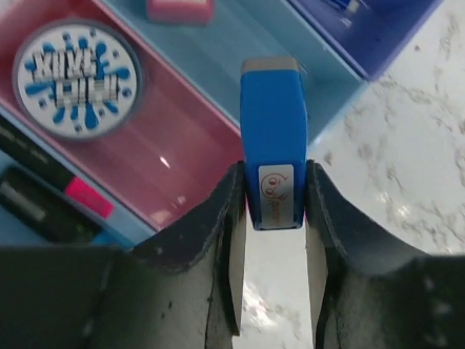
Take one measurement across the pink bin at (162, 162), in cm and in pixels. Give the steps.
True size: about 7.4 cm
Edge pixels: (59, 153), (151, 51)
Size in pixels = sqrt((151 - 59)^2 + (153 - 51)^2) = 137 px
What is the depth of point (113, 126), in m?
0.224
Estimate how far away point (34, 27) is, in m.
0.233
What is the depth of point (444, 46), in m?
0.351
